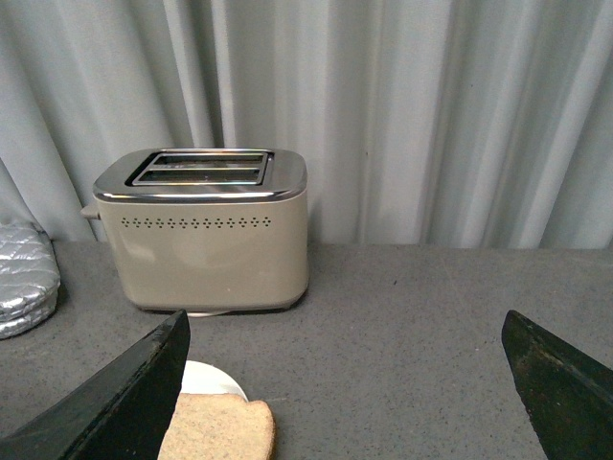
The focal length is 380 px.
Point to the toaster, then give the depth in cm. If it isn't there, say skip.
(205, 230), 43.5 centimetres
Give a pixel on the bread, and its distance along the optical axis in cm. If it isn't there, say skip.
(215, 426), 34.9 centimetres
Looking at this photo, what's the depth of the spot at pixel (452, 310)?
52.0 centimetres
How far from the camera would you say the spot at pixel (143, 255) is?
45.5 centimetres
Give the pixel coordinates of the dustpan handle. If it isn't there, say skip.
skip
